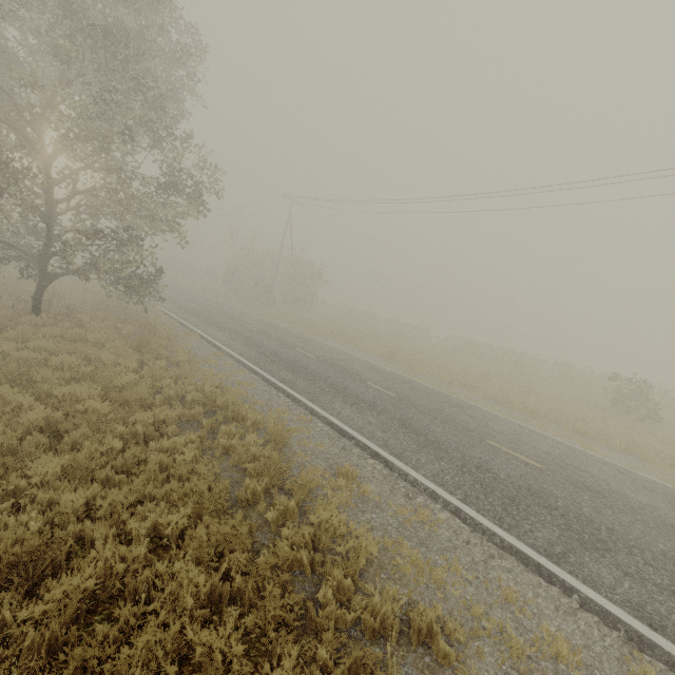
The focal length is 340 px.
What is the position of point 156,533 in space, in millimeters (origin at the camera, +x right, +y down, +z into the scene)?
(-2661, 2878, 4965)

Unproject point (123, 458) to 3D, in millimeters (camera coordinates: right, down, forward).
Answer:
(-4163, 2354, 6578)

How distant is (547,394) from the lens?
1861 centimetres

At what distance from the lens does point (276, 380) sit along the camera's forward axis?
11992 mm

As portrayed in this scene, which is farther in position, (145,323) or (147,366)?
(145,323)

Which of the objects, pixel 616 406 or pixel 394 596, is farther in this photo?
pixel 616 406

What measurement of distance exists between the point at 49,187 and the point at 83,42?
603cm

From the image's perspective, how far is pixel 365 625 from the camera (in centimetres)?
389

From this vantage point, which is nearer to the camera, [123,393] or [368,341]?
[123,393]

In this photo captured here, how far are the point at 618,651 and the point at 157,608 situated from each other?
571 cm

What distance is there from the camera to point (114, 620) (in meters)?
3.74

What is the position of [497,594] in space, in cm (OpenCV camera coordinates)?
(231, 371, 487)

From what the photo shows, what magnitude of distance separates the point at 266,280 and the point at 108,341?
3194 cm

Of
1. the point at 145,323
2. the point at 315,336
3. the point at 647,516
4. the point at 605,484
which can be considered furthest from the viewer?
the point at 315,336

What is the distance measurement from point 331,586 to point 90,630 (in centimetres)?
265

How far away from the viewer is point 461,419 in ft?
37.3

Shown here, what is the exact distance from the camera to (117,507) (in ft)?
15.7

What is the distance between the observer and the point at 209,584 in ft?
12.1

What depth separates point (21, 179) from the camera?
33.3 ft

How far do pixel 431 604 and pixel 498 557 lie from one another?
1.80m

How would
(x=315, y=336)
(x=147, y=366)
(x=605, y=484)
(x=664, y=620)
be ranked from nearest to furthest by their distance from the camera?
(x=664, y=620) → (x=605, y=484) → (x=147, y=366) → (x=315, y=336)

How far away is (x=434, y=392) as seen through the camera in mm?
14250
